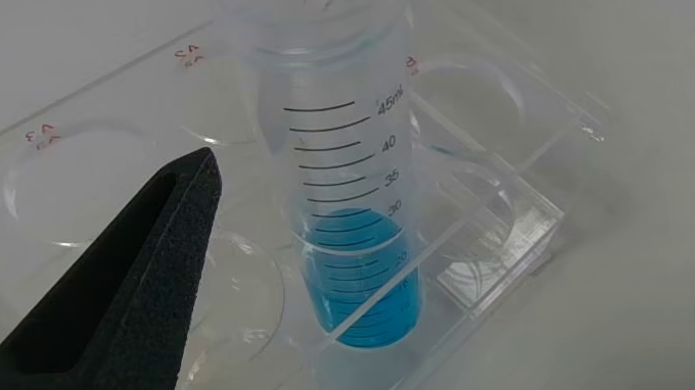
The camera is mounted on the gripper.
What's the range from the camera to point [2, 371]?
7.7 cm

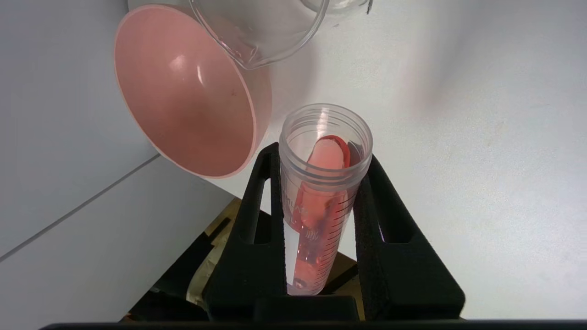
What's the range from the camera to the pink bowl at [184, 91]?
30.5 cm

